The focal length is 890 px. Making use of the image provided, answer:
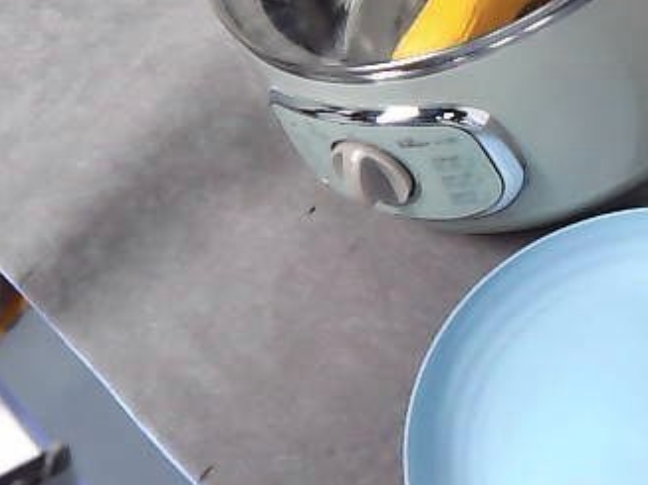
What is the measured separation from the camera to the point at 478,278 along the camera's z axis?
437 millimetres

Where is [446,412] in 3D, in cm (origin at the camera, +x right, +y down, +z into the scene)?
(5.5, 7.6, 39.2)

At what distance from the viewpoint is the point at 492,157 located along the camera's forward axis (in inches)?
14.15

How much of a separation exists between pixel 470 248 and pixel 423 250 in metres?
0.026

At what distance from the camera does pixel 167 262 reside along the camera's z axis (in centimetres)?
54.6

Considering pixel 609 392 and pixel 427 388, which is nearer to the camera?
pixel 609 392

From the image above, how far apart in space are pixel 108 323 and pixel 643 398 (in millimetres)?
317

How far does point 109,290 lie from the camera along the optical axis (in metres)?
0.555

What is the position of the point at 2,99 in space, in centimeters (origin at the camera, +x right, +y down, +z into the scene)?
(-24.5, -10.9, 72.0)

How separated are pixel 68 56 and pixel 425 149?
0.432m

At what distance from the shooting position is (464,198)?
0.382m

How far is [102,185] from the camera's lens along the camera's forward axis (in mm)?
612

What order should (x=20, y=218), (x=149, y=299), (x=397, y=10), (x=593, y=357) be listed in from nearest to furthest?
(x=593, y=357) < (x=397, y=10) < (x=149, y=299) < (x=20, y=218)

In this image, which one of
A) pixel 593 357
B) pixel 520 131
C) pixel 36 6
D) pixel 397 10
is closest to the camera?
pixel 520 131

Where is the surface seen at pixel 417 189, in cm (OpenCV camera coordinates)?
(4.0, -2.3, 38.7)

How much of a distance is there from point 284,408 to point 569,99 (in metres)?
0.210

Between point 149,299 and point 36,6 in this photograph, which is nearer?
point 149,299

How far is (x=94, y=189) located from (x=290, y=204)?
16.1 centimetres

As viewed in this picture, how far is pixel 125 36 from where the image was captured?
27.09 inches

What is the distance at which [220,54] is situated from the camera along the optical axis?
62.6 centimetres

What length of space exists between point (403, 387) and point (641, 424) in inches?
4.56

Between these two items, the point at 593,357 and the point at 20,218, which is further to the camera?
the point at 20,218

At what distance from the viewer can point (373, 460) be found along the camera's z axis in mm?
413
